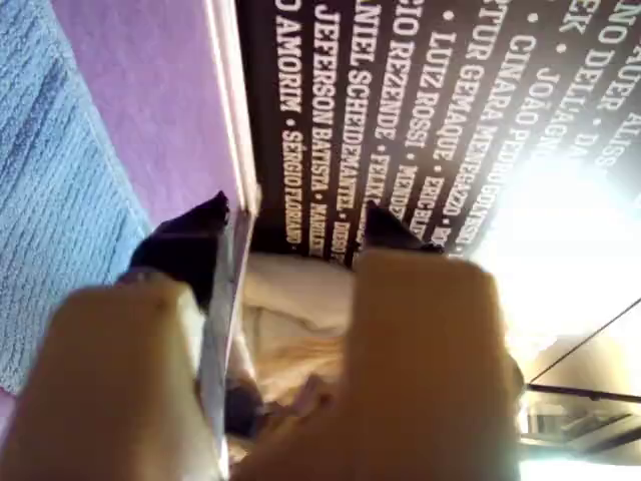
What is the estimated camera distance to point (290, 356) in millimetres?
1056

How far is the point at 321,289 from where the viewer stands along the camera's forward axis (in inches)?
40.76

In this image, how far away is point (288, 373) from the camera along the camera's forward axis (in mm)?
1055
